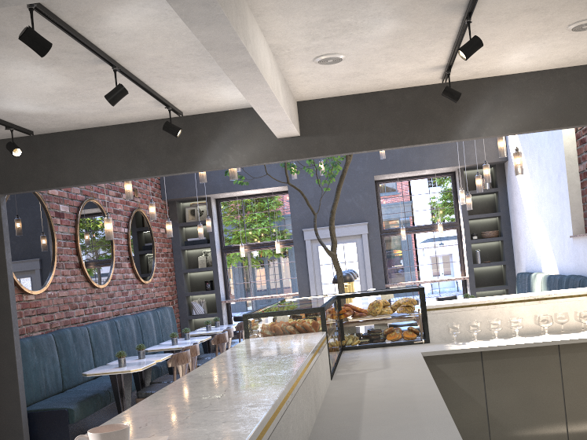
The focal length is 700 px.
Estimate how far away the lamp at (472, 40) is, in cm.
426.6
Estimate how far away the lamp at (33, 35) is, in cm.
341.6
